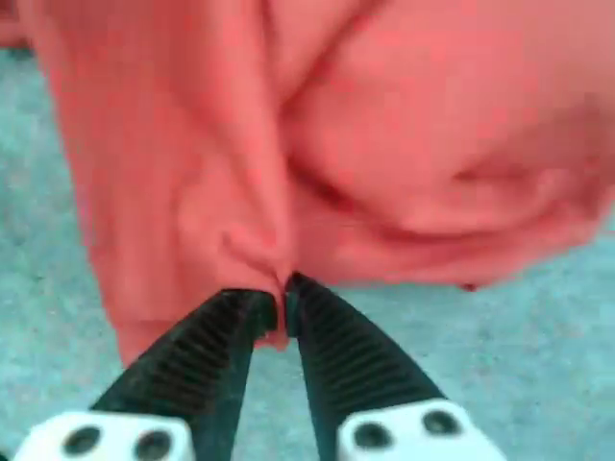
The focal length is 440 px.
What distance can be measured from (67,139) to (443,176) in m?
0.118

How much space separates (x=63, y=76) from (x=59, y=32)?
0.012m

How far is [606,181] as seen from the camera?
141 millimetres

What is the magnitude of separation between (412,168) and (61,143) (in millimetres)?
112

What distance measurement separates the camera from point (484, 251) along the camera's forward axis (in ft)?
0.482

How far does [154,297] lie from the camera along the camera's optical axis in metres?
0.150

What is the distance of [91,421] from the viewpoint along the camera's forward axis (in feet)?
0.243

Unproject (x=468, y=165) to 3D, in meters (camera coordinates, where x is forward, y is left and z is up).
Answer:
(0.137, -0.052, 0.019)

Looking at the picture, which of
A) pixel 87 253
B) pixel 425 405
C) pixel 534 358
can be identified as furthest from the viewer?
pixel 534 358

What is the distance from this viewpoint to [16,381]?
186 millimetres

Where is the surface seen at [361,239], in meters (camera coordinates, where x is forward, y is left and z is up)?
(0.146, -0.020, -0.005)

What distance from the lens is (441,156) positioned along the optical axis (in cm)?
13.5

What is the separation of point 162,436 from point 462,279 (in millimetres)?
111

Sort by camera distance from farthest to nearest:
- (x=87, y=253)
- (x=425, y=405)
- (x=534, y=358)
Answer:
1. (x=534, y=358)
2. (x=87, y=253)
3. (x=425, y=405)

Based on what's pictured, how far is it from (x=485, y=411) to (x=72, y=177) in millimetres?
188

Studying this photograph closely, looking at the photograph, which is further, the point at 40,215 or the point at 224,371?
the point at 40,215

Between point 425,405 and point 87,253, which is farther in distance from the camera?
point 87,253

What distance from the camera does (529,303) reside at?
0.553 feet

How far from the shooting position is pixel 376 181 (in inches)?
5.36

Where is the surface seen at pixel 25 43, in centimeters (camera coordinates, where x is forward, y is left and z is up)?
(13.3, 8.4, 5.5)

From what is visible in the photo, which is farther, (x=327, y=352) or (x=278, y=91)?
(x=278, y=91)

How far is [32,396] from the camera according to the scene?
0.619ft
